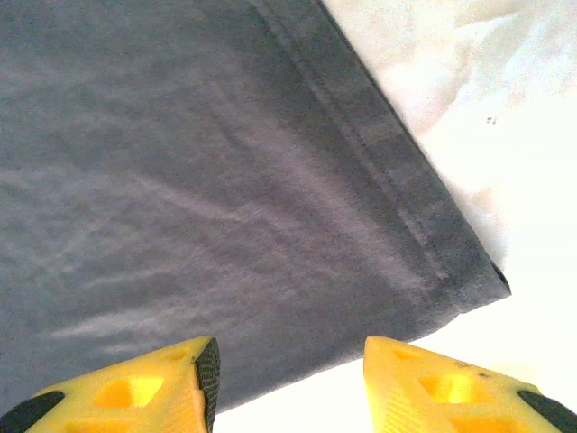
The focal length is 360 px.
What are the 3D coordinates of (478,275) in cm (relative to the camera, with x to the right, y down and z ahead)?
(8.6, 2.5, 16.0)

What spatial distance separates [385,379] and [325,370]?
0.424ft

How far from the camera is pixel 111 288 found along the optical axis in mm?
221

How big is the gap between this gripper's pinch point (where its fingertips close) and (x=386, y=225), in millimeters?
92

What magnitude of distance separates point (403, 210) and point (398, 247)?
18mm

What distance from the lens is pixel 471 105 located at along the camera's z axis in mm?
145

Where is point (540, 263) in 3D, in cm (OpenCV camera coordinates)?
(10.9, 1.9, 15.2)

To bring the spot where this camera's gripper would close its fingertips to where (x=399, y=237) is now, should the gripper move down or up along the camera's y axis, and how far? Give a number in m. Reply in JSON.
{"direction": "up", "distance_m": 0.027}

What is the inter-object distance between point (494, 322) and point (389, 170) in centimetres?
8.6

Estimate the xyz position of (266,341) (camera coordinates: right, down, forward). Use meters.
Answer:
(-0.013, 0.068, 0.200)

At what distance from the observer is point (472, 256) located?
6.24 inches

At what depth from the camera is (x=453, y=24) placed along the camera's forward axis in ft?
0.458

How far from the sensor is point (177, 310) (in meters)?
0.211

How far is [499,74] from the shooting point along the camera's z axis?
13.9 centimetres

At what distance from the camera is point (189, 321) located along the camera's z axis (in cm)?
21.1

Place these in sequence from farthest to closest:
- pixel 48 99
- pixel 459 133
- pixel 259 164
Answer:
1. pixel 48 99
2. pixel 259 164
3. pixel 459 133

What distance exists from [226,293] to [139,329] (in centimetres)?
7.1

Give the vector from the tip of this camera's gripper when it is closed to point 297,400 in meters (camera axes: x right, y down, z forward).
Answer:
(0.005, 0.069, 0.111)

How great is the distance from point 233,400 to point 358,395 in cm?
7.7

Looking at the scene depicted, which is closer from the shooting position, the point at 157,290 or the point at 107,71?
the point at 107,71

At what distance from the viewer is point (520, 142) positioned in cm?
14.3

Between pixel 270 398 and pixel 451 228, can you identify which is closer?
pixel 451 228

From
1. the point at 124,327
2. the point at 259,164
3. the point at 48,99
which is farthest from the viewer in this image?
the point at 124,327

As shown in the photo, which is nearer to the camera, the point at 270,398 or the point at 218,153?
the point at 218,153

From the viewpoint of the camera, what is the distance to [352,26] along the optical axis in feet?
0.490

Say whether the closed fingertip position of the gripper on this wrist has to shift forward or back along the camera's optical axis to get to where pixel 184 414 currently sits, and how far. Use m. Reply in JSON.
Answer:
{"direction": "back", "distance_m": 0.026}

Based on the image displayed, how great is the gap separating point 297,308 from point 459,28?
5.80 inches
